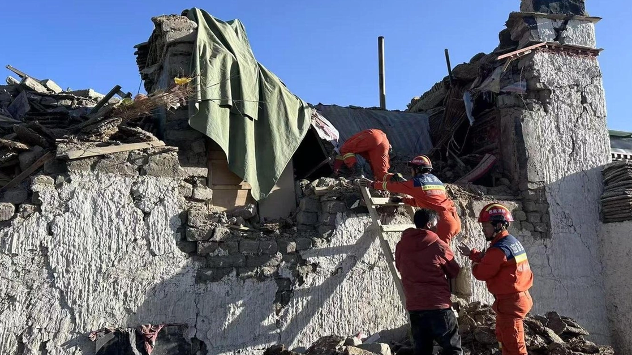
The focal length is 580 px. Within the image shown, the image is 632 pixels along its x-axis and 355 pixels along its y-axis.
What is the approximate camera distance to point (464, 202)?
23.2 ft

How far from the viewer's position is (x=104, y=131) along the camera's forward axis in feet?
19.1

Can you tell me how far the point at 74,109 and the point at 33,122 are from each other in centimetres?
233

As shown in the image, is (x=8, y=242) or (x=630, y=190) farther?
(x=630, y=190)

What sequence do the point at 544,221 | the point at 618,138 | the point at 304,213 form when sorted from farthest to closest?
the point at 618,138
the point at 544,221
the point at 304,213

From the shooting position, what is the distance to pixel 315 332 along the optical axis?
236 inches

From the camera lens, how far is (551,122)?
8.02 metres

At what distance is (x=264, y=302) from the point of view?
588cm

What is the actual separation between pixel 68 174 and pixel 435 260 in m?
3.50

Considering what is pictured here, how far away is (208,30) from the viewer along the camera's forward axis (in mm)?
6872

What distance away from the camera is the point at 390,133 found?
9.09 m

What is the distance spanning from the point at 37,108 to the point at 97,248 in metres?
3.39

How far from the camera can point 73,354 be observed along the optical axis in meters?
5.24

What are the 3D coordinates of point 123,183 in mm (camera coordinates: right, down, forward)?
(-1885, 55, 5689)

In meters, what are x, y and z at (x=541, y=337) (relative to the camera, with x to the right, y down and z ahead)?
(2.16, 1.53, 5.50)

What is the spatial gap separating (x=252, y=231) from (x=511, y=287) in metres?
2.65

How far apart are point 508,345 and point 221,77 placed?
402cm

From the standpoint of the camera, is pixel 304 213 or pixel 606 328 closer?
pixel 304 213

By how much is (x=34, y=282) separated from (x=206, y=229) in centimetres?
160

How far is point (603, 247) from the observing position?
305 inches

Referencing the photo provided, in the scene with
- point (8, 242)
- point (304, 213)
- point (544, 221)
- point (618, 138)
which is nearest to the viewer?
point (8, 242)

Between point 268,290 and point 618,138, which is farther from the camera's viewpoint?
point 618,138

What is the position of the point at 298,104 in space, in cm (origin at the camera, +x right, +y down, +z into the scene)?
(-21, -89, 704)
